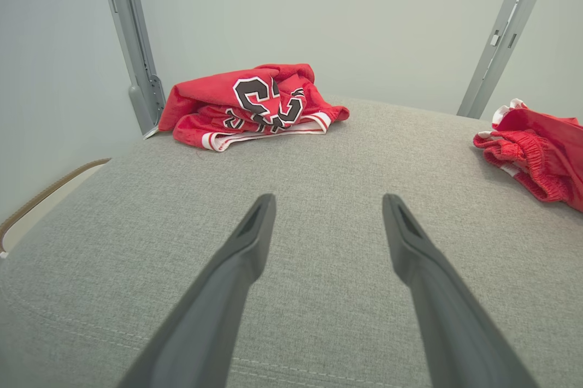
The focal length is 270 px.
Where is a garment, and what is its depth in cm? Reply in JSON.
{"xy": [258, 102], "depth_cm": 32.5}
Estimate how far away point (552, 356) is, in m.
0.193
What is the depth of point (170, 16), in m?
0.755
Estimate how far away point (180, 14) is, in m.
0.748
